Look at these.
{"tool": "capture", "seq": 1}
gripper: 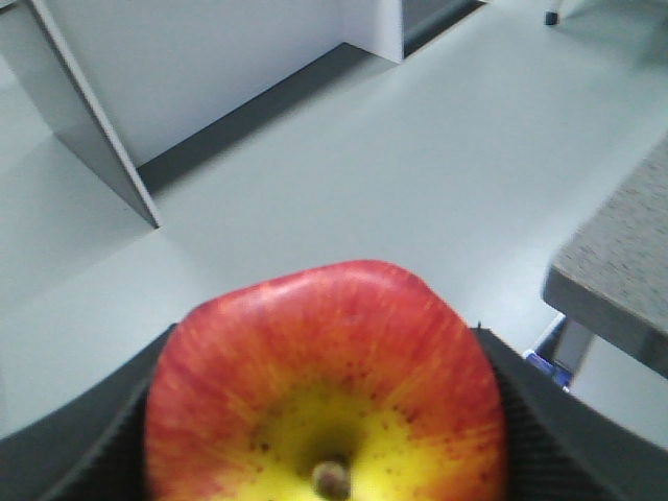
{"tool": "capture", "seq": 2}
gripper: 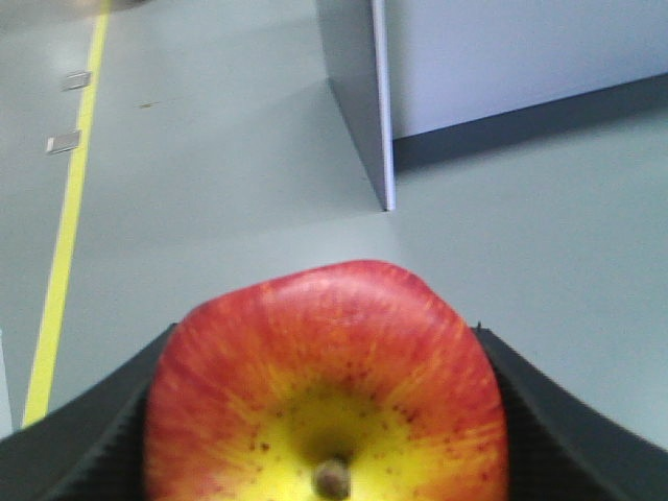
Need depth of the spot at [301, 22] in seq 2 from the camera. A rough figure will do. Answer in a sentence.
The depth of the spot at [301, 22] in seq 2 is 2.4 meters.

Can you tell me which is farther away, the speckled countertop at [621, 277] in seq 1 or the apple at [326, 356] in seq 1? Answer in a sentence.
Ranking the speckled countertop at [621, 277] in seq 1 and the apple at [326, 356] in seq 1 by depth, the farther comes out as the speckled countertop.

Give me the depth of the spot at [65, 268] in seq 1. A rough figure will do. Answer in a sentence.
The camera is separated from the spot at [65, 268] in seq 1 by 1.5 meters.

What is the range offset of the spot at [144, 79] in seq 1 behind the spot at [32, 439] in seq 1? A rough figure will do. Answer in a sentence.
Relative to the spot at [32, 439] in seq 1, the spot at [144, 79] in seq 1 is further back by 1.6 meters.

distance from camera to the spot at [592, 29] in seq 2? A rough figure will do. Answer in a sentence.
Measured from the camera, the spot at [592, 29] in seq 2 is 1.6 meters away.

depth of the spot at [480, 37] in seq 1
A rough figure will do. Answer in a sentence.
The camera sees the spot at [480, 37] in seq 1 at a depth of 2.1 meters.

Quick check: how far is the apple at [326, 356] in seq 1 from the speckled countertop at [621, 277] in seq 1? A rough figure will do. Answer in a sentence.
From the apple at [326, 356] in seq 1 to the speckled countertop at [621, 277] in seq 1 it is 0.3 meters.

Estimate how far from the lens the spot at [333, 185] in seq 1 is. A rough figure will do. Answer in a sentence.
Seen from the camera, the spot at [333, 185] in seq 1 lies at a depth of 1.7 meters.

